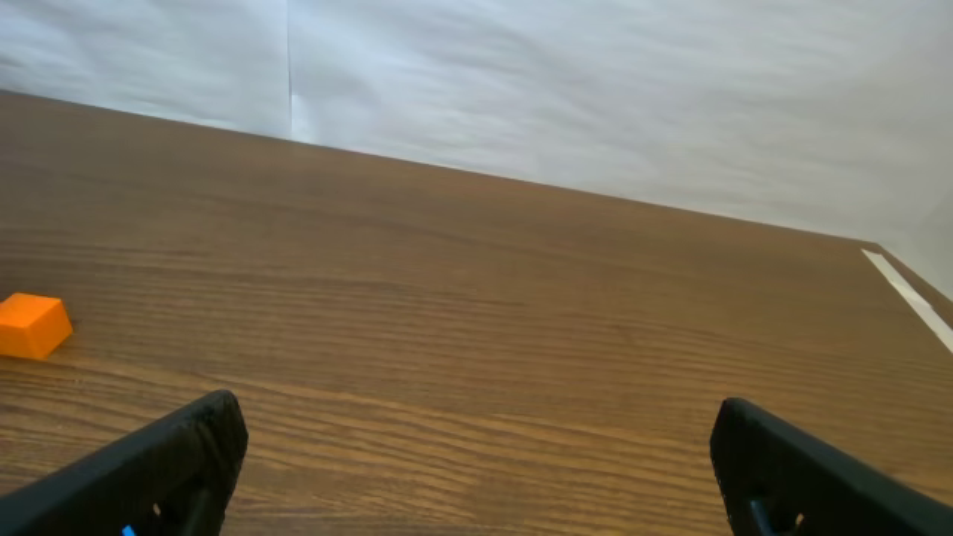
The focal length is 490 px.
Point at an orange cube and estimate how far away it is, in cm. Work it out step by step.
Location: (34, 320)
Endpoints: (36, 297), (36, 358)
Size in the image = 358 - 297 = 61 px
Actual size ≈ 3.6 cm
Distance from the camera = focal length × actual size / size in the image = 490 × 3.6 / 61 = 28.9 cm
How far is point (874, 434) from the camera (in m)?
0.36
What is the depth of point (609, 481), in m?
0.28
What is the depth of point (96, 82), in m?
0.57
